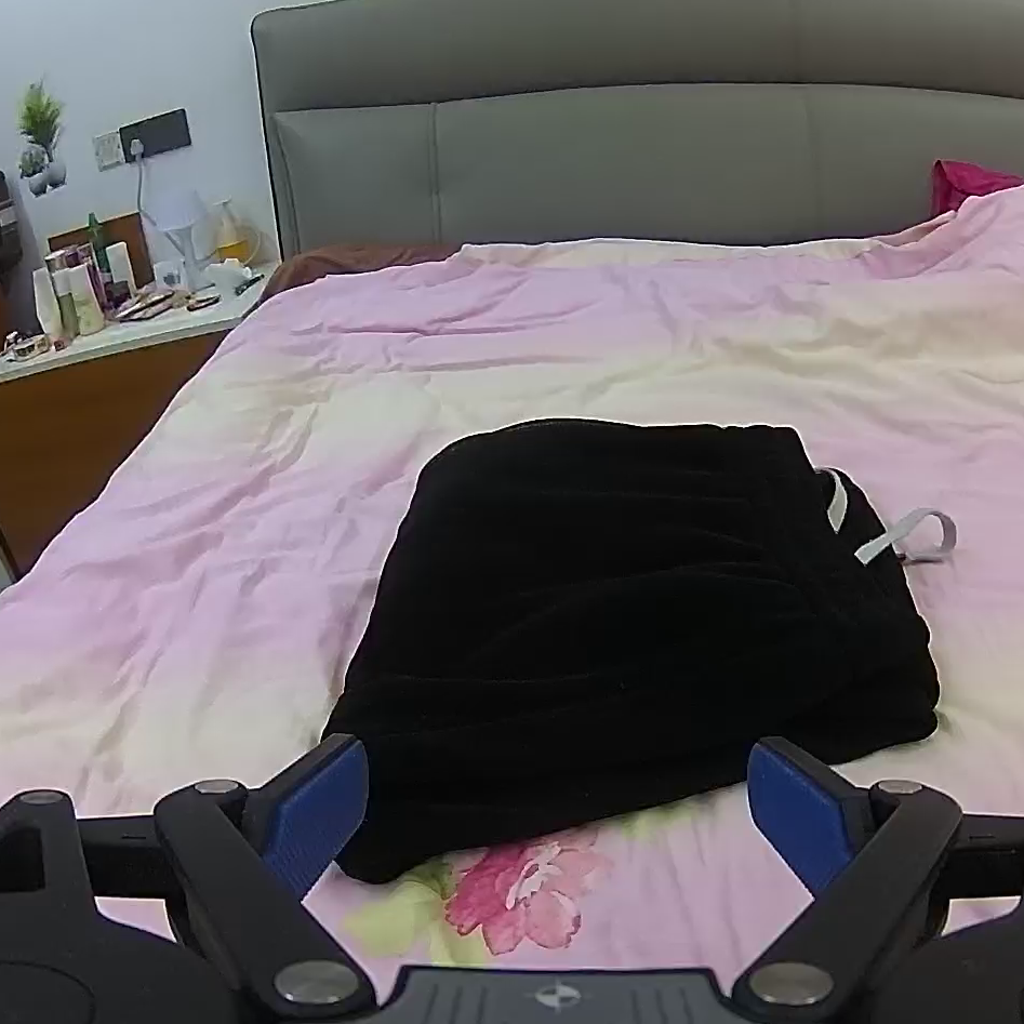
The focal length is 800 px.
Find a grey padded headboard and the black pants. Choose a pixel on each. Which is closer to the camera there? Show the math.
Grey padded headboard: pixel (725, 104), depth ≈ 114.6 cm
Black pants: pixel (640, 622), depth ≈ 44.0 cm
Compare the depths: 44.0 < 114.6
Closer to the camera: black pants
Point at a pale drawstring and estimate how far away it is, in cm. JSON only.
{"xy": [903, 532], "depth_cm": 51.0}
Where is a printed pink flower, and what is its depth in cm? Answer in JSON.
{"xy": [532, 889], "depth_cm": 35.3}
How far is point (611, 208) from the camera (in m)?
1.200
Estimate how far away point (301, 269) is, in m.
1.175
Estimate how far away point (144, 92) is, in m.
1.278
